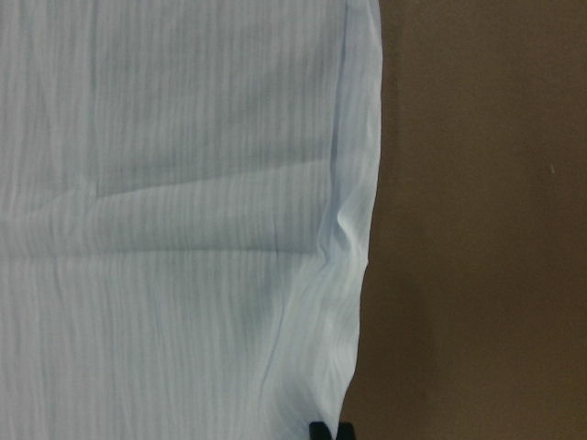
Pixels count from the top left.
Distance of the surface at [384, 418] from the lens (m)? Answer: 0.187 m
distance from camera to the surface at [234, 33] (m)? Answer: 0.194 m
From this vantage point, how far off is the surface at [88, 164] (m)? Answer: 0.199 m
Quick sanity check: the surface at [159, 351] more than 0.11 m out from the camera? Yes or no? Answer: Yes
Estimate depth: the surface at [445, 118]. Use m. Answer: 0.187 m
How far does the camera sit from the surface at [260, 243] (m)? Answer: 0.192 m
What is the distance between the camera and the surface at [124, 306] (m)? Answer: 0.197 m
